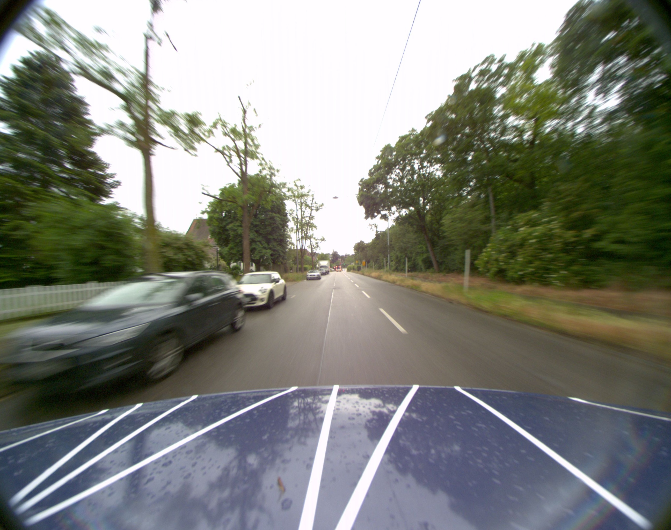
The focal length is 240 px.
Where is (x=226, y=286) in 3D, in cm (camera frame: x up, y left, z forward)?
(-48, 273, 582)

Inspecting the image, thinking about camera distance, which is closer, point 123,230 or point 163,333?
point 163,333

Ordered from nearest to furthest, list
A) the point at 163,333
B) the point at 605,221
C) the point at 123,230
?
the point at 163,333 < the point at 123,230 < the point at 605,221

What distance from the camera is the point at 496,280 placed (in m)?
14.6

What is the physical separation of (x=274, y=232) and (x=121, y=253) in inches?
882

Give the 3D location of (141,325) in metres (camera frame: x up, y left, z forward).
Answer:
(-0.80, 2.68, 3.24)

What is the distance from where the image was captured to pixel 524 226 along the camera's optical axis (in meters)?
14.0

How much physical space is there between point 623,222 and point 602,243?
1.05m

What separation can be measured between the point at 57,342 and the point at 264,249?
2823cm

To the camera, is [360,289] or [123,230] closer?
[123,230]

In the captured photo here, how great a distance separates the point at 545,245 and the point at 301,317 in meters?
13.2

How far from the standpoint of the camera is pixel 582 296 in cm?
931

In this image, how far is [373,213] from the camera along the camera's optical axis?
1201 inches

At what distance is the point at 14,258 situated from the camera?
13601 millimetres

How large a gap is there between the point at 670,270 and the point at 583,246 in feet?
11.0

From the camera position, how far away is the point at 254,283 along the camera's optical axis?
10272mm

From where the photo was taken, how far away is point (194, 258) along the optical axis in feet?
46.8

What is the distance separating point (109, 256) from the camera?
358 inches

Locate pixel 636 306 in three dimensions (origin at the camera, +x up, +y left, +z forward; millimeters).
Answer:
(-1187, -9303, 7314)

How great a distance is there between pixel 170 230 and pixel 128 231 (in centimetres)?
402

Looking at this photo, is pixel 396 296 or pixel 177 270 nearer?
pixel 396 296

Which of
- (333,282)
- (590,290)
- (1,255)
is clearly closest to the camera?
(590,290)

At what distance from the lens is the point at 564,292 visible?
36.7ft
